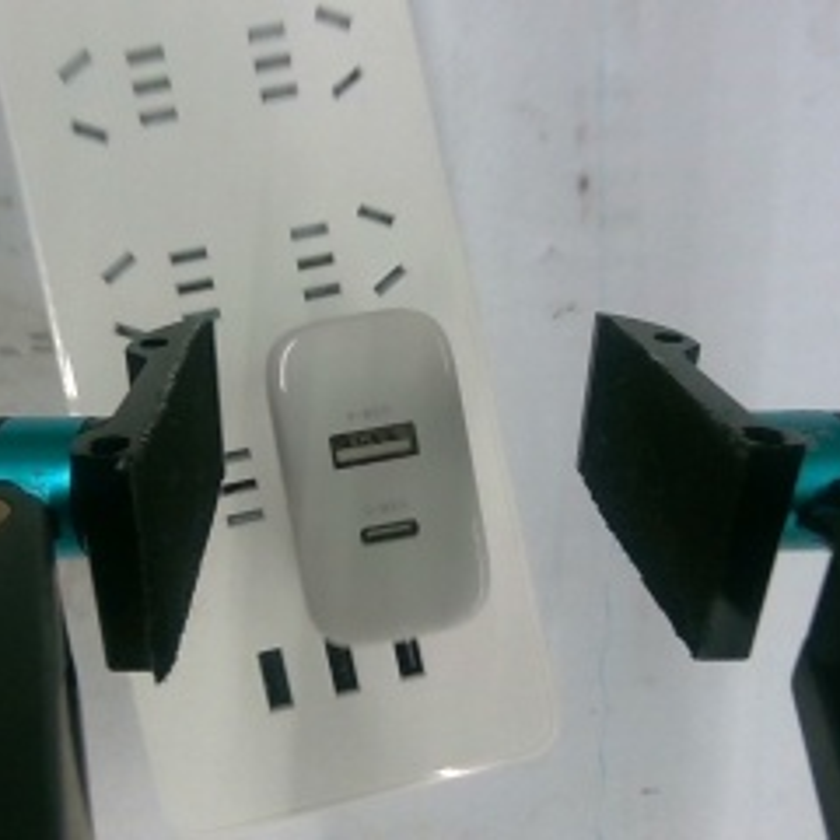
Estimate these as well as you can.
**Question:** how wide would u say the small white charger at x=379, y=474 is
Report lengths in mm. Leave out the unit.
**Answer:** 38

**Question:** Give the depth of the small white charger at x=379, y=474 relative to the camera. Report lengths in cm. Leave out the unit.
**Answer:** 15.7

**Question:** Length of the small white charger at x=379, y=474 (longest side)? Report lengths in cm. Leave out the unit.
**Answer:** 6.7

